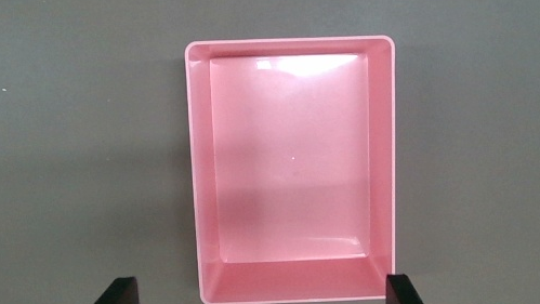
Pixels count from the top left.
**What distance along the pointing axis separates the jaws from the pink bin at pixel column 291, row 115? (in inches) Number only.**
17

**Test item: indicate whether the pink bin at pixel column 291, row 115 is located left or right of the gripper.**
right

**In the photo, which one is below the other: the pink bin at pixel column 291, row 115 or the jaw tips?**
the jaw tips

